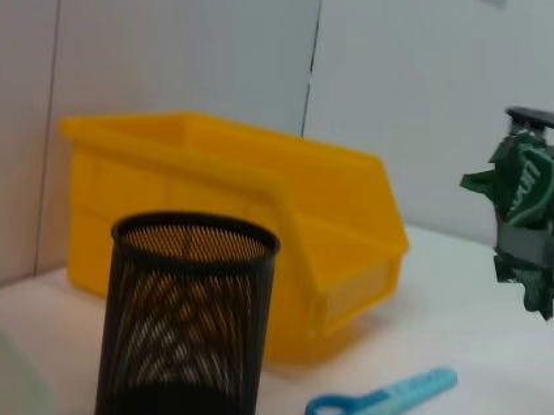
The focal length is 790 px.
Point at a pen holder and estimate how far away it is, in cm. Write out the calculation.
Location: (186, 332)
Opposite edges: (103, 329), (265, 344)
Size in pixels = sqrt((265 - 103)**2 + (344 - 329)**2) = 163 px
True size ~ 7.7 cm
Depth = focal length * true size / size in pixels = 790 * 7.7 / 163 = 37.3 cm
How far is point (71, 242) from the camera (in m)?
0.57
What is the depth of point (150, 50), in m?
0.67
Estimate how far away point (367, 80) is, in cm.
91.7
